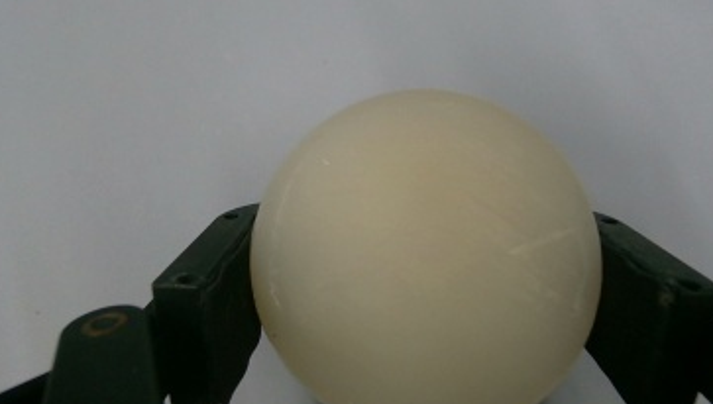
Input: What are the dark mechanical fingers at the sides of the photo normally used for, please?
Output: Grasping and holding objects
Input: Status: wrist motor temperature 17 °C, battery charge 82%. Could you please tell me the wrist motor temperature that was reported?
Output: 17 °C
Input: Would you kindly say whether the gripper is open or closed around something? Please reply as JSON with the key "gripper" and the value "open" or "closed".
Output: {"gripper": "closed"}
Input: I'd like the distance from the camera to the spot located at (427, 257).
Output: 6.1 cm or so.
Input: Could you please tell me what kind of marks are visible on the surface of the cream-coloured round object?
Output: Faint, light scratches
